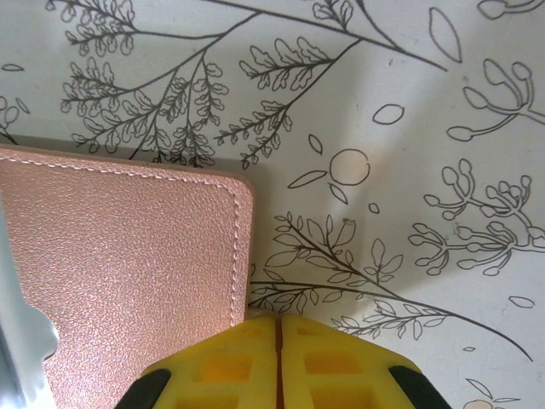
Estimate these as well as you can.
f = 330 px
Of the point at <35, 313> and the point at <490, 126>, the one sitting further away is the point at <35, 313>.
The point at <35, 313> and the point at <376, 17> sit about 116 millimetres from each other.
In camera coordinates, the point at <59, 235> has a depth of 85 millimetres.
